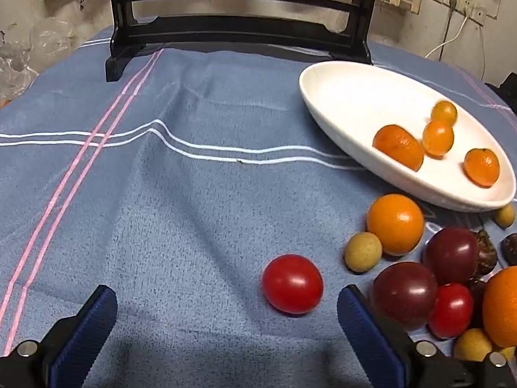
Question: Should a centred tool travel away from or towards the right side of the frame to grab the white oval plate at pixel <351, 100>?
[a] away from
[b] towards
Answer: [b] towards

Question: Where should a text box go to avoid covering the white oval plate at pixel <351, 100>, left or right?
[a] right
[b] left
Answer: [b] left

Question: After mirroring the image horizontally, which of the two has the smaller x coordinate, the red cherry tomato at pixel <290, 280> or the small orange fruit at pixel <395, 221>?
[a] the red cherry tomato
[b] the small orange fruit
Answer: [b] the small orange fruit

